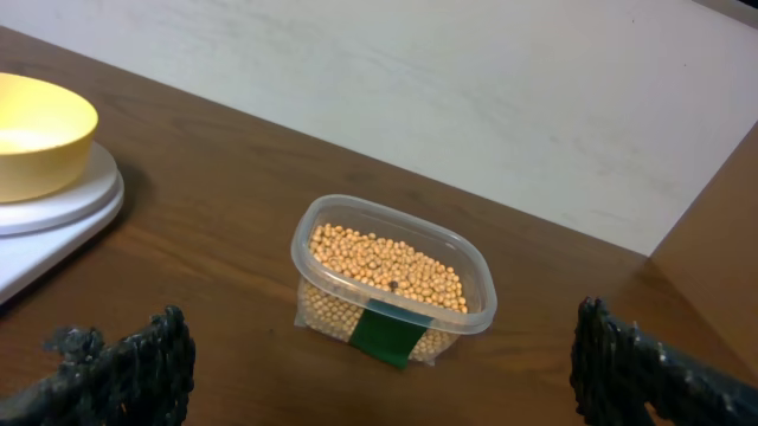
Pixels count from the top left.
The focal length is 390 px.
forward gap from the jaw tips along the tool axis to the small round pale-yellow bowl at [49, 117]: 23 cm
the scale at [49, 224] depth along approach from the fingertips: 16 cm
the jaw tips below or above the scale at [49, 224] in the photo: below
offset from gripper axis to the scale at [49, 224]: left: 22 cm; down: 4 cm
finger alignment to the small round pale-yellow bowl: left: 26 cm; up: 1 cm
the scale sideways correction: left: 22 cm
